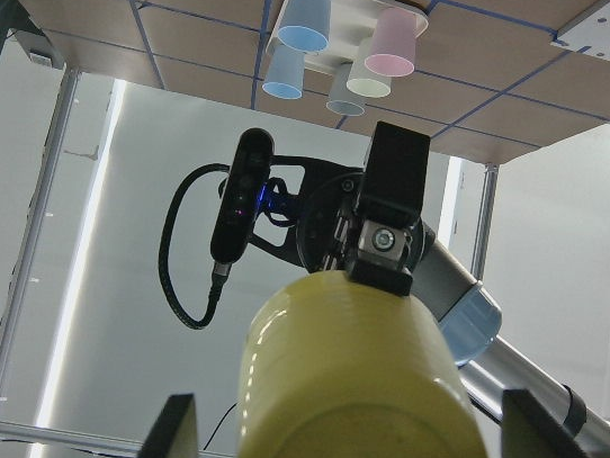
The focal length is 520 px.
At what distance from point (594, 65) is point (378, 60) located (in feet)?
1.20

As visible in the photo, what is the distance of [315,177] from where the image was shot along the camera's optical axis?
12.75 inches

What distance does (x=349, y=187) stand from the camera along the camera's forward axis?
0.30 metres

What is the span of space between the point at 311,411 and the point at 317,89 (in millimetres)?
1128

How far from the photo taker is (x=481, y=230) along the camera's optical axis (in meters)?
1.54

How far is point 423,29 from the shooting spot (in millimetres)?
809

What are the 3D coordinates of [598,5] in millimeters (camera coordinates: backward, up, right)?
(-685, 298, 390)

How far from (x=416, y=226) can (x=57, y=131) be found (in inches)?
49.29

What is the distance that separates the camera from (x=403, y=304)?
16.2 cm

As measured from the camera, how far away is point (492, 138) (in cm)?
129.3

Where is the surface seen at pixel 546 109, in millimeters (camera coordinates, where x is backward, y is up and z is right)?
(-1061, 244, 493)

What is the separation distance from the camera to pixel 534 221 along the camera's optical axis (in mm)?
2756

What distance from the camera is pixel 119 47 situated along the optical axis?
1.17 m

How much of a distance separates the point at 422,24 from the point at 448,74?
21.4cm

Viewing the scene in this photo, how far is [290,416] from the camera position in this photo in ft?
0.39

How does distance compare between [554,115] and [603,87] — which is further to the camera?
[554,115]

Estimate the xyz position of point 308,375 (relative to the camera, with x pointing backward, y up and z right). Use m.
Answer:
(-0.123, -0.034, 0.001)

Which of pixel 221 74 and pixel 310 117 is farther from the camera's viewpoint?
pixel 310 117

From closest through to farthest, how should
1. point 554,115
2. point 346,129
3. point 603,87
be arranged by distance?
point 603,87 → point 554,115 → point 346,129

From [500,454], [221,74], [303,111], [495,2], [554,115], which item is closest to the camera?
[500,454]

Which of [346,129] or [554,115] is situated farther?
[346,129]

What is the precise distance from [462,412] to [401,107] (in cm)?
113.6

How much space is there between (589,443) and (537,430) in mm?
567
